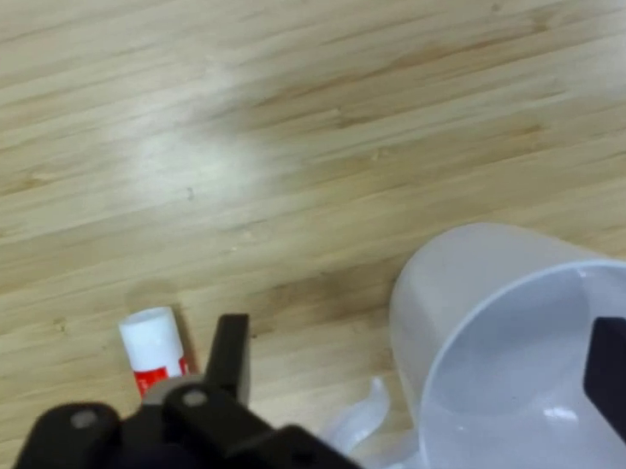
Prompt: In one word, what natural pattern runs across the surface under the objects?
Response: Grain

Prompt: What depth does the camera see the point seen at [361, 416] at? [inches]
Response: around 9 inches

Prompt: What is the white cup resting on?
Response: A wooden surface

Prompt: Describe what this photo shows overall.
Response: A pale wooden surface is seen from above, with a white cup lying on its side at the lower right. A small white and red cylinder, which looks like a glue stick, is at the lower left. Black gripper parts reach in from the bottom and right edges, with one of them over the cup's opening.

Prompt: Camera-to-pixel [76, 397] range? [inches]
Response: around 9 inches

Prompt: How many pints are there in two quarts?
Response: Four pints

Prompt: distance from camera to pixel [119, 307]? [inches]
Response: around 9 inches

